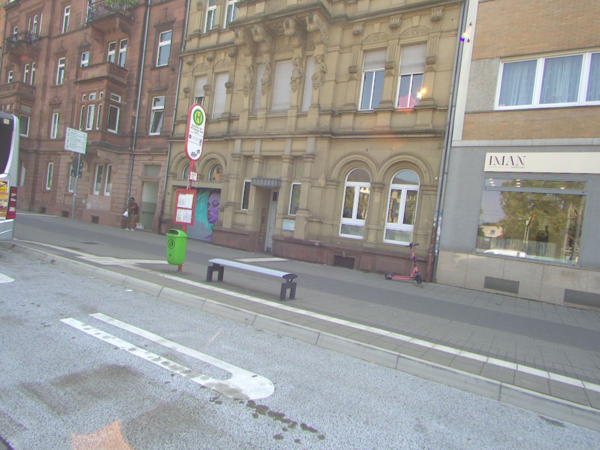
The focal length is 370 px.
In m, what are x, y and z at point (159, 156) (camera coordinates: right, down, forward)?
(-7.43, -3.46, 19.58)

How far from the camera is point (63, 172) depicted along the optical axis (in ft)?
80.6

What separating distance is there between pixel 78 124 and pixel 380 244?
19.0m

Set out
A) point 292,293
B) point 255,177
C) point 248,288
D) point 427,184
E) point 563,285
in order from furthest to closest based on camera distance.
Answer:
1. point 255,177
2. point 427,184
3. point 563,285
4. point 248,288
5. point 292,293

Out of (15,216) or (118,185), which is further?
(118,185)

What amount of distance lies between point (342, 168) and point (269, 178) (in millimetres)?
3342

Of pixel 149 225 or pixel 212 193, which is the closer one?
pixel 212 193

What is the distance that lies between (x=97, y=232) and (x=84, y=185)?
26.2 feet

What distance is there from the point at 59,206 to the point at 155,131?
8.67m

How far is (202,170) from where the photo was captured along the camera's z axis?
1801 cm

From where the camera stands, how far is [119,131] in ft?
69.0

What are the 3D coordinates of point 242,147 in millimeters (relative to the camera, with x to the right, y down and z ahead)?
(-2506, -3278, 16323)

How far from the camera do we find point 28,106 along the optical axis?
87.2ft

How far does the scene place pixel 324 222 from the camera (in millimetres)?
14290

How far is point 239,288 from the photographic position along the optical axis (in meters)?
7.13

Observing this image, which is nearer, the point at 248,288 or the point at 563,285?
the point at 248,288

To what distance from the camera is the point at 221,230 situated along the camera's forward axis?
16476 mm

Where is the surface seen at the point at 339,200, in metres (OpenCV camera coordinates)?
(1.51, -0.91, 14.32)

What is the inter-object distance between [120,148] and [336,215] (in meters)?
13.8

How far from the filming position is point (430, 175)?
1239 centimetres

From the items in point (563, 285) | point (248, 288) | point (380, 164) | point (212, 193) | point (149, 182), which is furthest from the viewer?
point (149, 182)

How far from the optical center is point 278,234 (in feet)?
49.0

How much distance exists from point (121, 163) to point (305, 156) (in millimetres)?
12185
